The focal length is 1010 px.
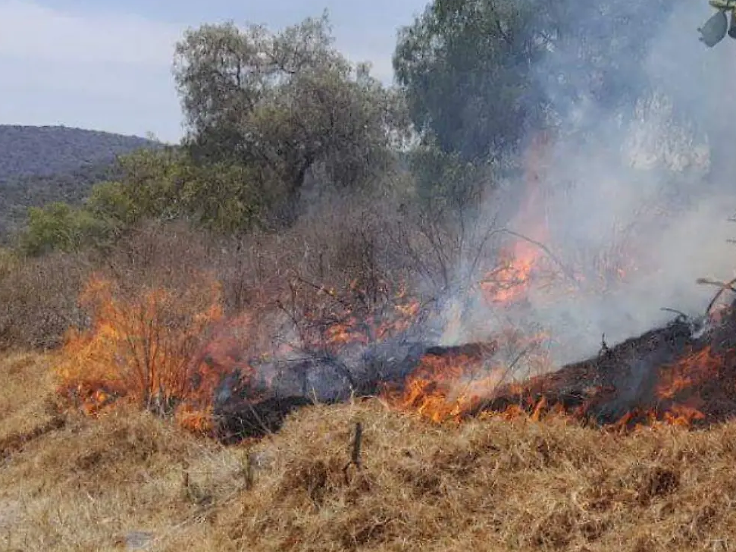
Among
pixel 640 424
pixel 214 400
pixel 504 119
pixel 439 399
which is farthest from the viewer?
pixel 504 119

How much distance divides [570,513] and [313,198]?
2182 centimetres

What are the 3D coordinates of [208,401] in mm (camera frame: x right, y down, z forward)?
(-1888, 1495, 12100)

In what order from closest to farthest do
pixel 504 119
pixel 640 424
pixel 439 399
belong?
1. pixel 640 424
2. pixel 439 399
3. pixel 504 119

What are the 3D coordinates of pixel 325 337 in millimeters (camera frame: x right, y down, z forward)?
(-522, 769, 12576)

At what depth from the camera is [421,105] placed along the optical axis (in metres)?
23.7

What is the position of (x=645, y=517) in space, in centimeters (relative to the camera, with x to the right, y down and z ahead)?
(158, 138, 565)

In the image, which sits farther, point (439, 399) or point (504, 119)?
point (504, 119)

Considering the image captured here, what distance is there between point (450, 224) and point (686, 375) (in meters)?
8.30

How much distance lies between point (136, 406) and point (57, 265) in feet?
34.3

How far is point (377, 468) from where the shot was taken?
23.2 ft

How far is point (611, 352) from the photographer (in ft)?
30.7

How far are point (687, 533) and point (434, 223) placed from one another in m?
10.1

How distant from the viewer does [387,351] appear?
11.8m

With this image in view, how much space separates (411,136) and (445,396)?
19168mm

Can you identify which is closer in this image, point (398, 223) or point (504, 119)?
point (398, 223)

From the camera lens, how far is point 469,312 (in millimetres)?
12367

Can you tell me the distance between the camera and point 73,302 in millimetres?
19612

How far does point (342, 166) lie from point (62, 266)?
29.4ft

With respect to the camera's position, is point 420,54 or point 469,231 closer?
point 469,231

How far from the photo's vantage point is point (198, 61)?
29249 mm

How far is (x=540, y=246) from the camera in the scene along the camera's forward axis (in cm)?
1265

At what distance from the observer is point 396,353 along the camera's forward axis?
11644mm
